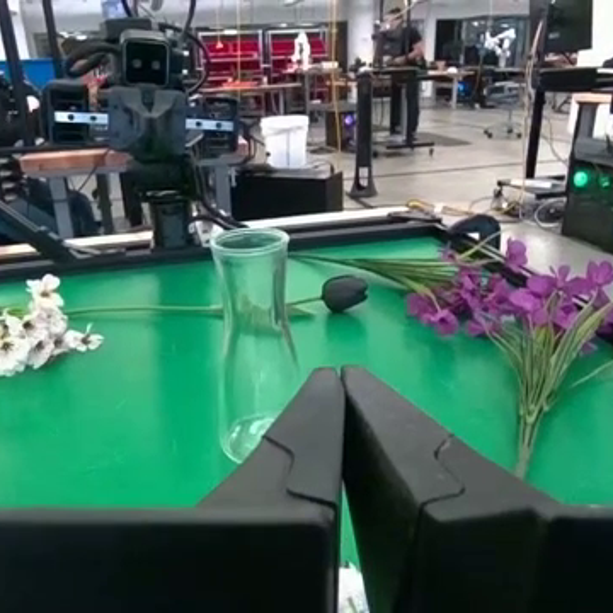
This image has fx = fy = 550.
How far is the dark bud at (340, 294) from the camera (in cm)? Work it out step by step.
Real size ≈ 4.4 cm
Edges: (322, 294), (366, 294)
Size in the image = 366 - 322 = 44 px
Depth = focal length × real size / size in the image = 550 × 4.4 / 44 = 55.0 cm
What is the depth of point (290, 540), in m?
0.034
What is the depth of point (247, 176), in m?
2.691
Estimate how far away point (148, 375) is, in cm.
46.0
